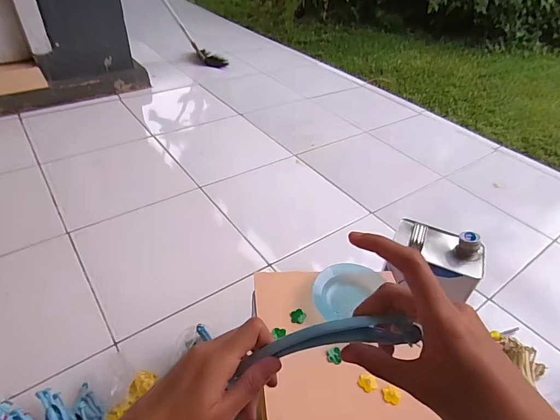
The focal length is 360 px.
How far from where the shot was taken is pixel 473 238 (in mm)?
667

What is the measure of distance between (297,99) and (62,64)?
1.049 m

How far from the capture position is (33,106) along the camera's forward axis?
4.709 ft

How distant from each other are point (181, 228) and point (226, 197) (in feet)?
0.678

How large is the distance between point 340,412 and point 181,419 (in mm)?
316

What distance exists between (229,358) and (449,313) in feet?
0.479

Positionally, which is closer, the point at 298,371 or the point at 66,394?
the point at 298,371

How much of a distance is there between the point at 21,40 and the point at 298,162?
112.8cm

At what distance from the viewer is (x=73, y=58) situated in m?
1.450

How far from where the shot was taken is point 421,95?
2.307m

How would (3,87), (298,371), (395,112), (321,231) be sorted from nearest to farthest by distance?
1. (298,371)
2. (321,231)
3. (3,87)
4. (395,112)

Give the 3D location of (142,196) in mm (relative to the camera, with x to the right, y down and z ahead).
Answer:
(-613, -60, 1594)

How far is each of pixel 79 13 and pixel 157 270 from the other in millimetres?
1123

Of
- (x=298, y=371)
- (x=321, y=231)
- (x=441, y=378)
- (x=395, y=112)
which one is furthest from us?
(x=395, y=112)

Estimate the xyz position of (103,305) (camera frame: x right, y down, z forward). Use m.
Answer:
(-0.405, 0.221, 0.822)

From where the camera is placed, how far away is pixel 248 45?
2.180 m

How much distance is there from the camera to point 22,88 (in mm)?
1390

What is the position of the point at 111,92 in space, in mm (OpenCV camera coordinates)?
(-749, -525, 1593)

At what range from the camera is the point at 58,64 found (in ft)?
4.690

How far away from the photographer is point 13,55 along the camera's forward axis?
4.428ft

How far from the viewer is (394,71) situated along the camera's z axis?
2.541 metres

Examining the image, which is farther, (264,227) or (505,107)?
(505,107)

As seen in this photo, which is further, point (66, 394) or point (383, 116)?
point (383, 116)
